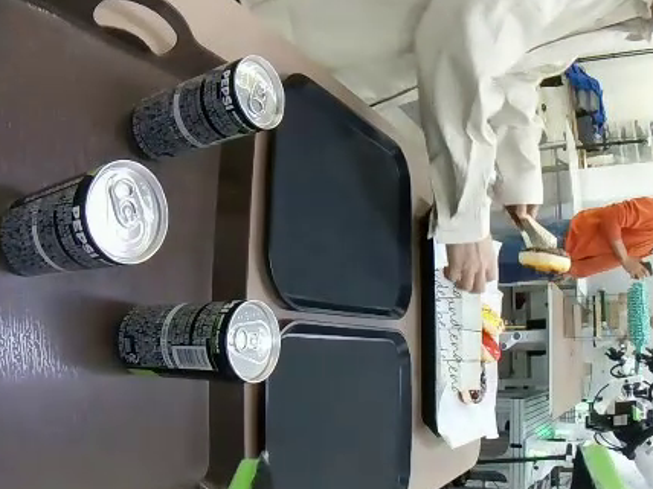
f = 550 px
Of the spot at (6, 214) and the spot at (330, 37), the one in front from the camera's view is the spot at (6, 214).
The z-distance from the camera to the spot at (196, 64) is 47.1 cm.
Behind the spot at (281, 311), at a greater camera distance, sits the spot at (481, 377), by 36.9 cm.
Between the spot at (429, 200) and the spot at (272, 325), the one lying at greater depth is the spot at (429, 200).
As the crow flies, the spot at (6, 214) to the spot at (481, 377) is 82.7 cm.
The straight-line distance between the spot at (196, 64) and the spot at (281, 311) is 25.9 cm.
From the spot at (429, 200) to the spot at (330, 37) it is 36.0 cm.
